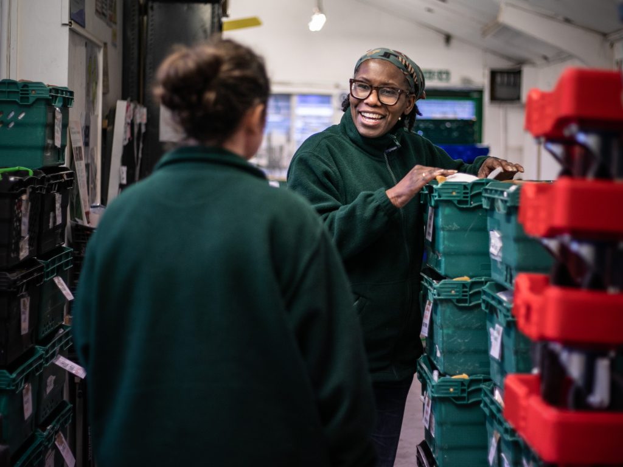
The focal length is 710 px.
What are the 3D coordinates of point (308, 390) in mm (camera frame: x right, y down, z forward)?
(-5, 307, 1385)

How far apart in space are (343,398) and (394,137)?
1480mm

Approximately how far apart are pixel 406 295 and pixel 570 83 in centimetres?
139

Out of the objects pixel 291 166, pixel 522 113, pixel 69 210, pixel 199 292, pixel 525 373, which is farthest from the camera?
pixel 522 113

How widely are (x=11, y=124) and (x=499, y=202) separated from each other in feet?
6.36

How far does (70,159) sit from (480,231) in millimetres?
2295

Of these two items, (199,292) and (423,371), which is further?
(423,371)

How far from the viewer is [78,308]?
4.95 feet

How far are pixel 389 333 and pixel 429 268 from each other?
46 centimetres

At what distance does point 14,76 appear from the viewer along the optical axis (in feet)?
12.3

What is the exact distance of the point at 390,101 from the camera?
8.59 ft

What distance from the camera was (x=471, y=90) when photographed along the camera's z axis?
10.1 m

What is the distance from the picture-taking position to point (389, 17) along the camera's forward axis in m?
10.0

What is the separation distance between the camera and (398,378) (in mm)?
2566

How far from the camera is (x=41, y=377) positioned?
2869 mm

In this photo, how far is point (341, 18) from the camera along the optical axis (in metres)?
9.99

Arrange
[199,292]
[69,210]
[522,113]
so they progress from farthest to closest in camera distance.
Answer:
[522,113] > [69,210] > [199,292]

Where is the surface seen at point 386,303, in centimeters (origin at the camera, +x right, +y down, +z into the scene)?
(27, 25, 253)

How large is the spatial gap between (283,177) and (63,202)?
6821 mm

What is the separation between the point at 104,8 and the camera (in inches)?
185

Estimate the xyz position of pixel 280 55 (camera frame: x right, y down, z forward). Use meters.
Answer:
(-0.44, -2.51, 9.99)

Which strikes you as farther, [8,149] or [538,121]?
[8,149]

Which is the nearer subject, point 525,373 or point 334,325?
point 334,325
